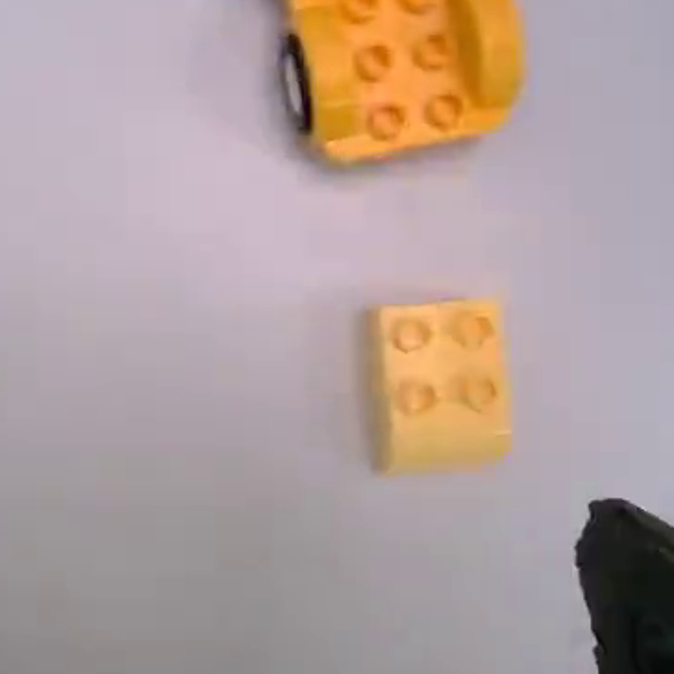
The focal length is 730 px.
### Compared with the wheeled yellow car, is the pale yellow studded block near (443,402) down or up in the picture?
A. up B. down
B

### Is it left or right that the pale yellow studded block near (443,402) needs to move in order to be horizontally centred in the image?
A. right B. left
B

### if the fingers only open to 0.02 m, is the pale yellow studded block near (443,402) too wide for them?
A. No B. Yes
B

